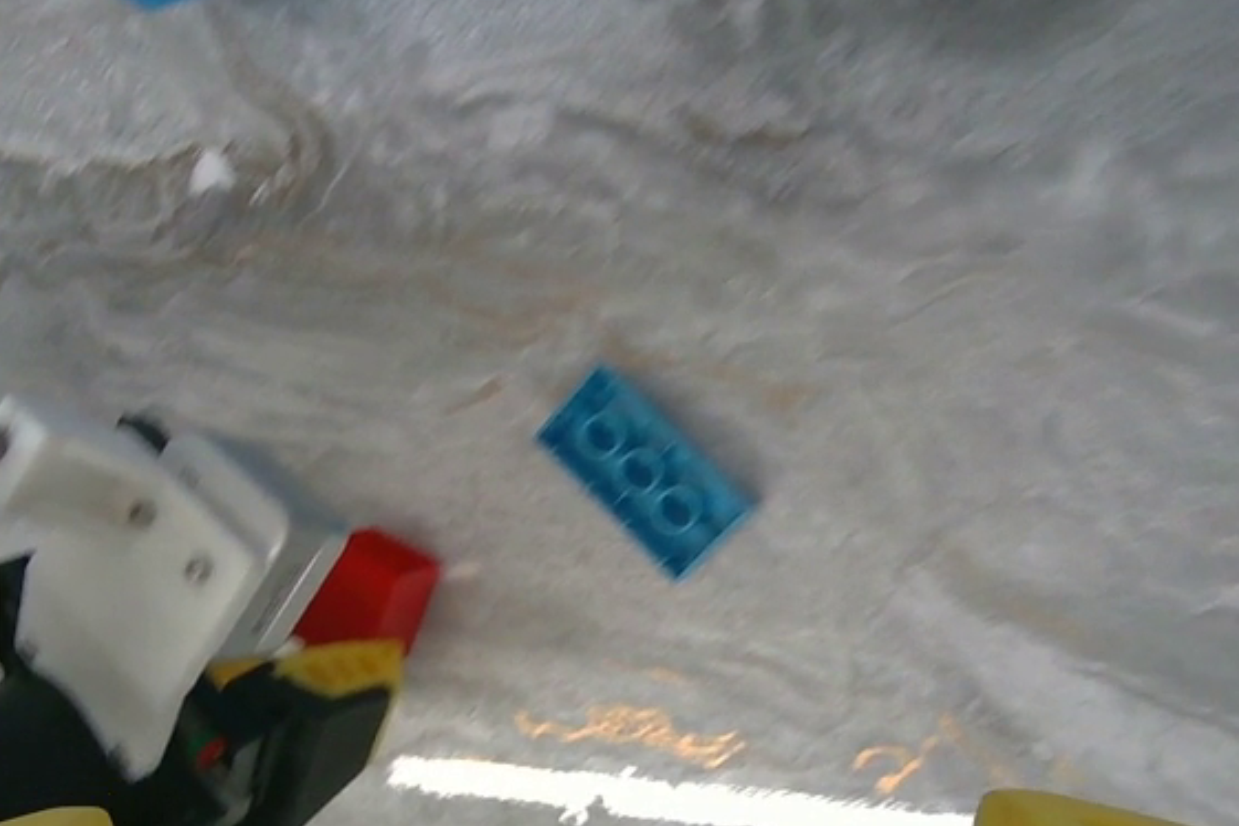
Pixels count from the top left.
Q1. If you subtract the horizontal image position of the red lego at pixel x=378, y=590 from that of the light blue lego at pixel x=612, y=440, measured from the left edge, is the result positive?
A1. yes

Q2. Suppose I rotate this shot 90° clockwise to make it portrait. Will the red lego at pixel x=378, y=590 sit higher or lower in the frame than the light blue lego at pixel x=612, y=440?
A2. higher

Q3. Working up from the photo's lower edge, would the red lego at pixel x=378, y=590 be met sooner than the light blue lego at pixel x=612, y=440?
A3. yes

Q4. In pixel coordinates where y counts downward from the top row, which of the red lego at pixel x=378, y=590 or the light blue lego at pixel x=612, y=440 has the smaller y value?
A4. the light blue lego

